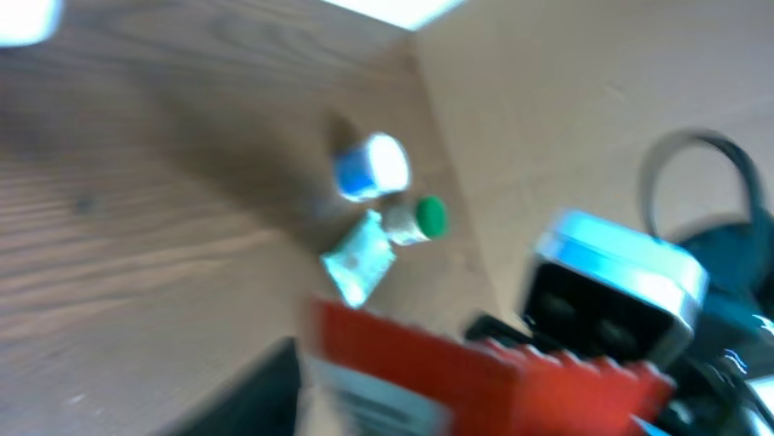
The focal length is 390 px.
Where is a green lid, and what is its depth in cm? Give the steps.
Location: (431, 207)
Edges: (432, 196), (432, 237)
Size in pixels = 237 − 196 = 41 px
Real size ≈ 6.4 cm
Depth = focal length × real size ÷ size in pixels = 390 × 6.4 ÷ 41 = 60.9 cm
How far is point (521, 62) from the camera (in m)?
0.809
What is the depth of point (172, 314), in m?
0.348
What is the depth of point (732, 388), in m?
0.189
